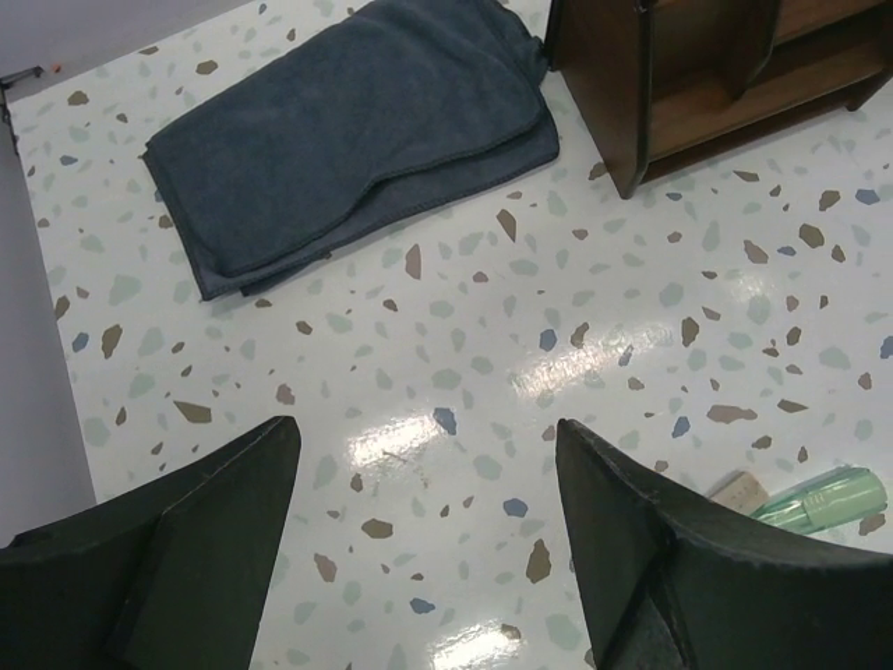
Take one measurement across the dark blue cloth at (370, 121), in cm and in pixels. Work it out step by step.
Actual size ≈ 31.1 cm
Edges: (170, 210), (540, 46)
Size in pixels = √((540 - 170)² + (210 - 46)²) = 405 px
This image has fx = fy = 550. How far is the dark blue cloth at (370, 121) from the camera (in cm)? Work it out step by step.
Distance from the camera = focal length × actual size / size in pixels = 550 × 31.1 / 405 = 42.2 cm
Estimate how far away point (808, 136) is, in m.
0.392
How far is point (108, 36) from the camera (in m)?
0.487
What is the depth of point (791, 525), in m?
0.328
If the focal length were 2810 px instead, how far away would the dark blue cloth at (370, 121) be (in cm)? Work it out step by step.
Distance from the camera = focal length × actual size / size in pixels = 2810 × 31.1 / 405 = 215.8 cm
